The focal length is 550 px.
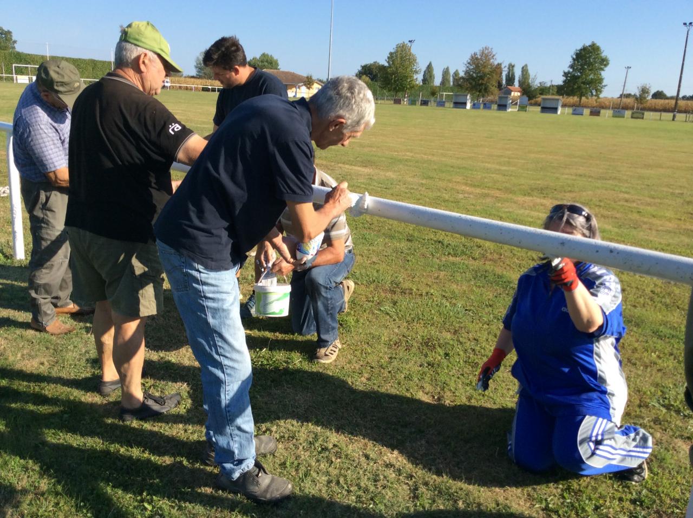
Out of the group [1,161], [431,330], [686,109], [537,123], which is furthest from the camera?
[686,109]

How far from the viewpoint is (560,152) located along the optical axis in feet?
61.4

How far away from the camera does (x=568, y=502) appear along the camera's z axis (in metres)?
2.60

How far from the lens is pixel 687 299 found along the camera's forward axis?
5.50 meters

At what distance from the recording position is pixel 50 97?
374 centimetres

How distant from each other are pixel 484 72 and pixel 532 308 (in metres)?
83.6

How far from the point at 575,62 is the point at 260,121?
87.9 meters

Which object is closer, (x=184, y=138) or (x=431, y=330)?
(x=184, y=138)

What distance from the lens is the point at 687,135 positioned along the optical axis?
31453 mm

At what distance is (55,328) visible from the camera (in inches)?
160

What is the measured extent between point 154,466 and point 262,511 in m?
0.63

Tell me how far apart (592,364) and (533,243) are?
1.22 metres

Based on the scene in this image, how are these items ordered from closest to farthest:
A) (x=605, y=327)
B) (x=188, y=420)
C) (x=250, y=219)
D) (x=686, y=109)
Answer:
(x=250, y=219), (x=605, y=327), (x=188, y=420), (x=686, y=109)

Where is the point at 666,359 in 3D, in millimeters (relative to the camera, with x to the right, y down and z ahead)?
(2372, 745, 4086)

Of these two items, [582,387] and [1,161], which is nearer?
[582,387]

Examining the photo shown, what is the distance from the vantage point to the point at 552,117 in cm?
5053

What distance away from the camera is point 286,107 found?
2074 mm

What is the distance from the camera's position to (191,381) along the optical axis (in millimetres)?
3545

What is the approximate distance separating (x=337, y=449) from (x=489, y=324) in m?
2.13

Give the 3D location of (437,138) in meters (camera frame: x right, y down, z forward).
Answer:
(3.59, -4.72, 21.66)

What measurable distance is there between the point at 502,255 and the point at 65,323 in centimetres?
468

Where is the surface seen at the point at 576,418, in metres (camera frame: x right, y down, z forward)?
(1.14, 0.79, 2.73)

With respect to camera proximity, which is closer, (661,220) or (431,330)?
(431,330)
